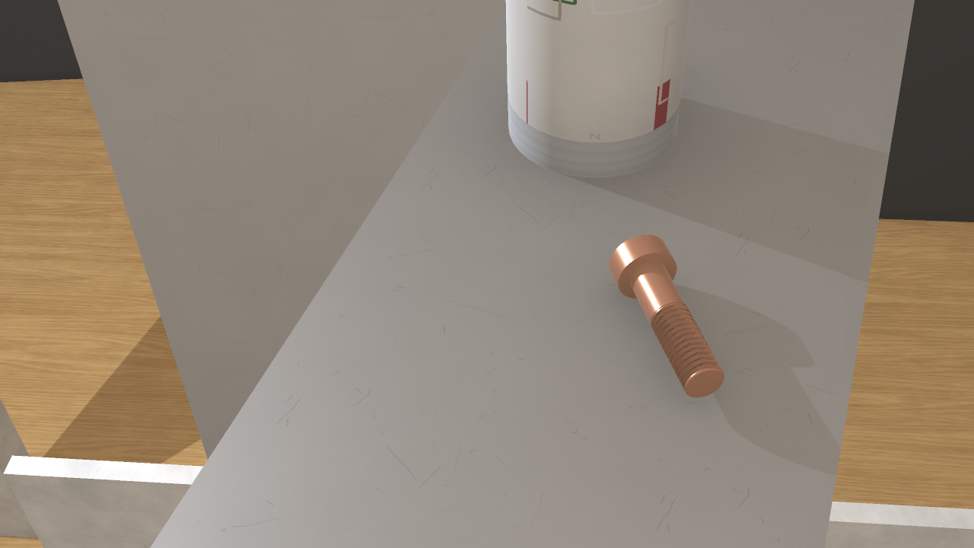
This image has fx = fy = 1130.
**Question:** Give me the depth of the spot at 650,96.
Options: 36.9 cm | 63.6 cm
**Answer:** 36.9 cm

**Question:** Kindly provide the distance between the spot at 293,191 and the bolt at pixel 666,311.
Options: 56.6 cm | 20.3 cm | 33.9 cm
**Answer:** 33.9 cm

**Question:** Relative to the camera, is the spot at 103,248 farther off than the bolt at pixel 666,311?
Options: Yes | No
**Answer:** Yes

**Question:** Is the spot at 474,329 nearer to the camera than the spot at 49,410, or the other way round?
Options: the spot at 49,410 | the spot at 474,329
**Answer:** the spot at 474,329

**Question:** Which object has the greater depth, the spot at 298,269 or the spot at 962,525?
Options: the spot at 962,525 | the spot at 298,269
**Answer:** the spot at 962,525

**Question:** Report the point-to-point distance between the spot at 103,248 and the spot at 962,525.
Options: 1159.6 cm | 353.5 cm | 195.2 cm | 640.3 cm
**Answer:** 195.2 cm

